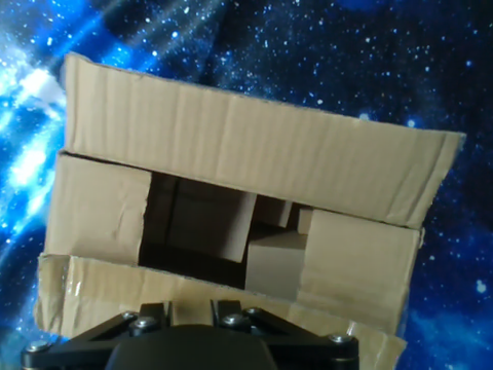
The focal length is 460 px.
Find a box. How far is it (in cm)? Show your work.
Location: (185, 153)
Edges: (53, 191), (411, 264)
Apparent size = sqrt((411 - 53)^2 + (264 - 191)^2) = 365 px
Real size ≈ 20.5 cm
Distance from the camera = focal length * real size / apparent size = 460 * 20.5 / 365 = 25.8 cm
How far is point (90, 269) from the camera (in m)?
0.254
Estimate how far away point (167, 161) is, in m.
0.257
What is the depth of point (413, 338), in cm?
40.0
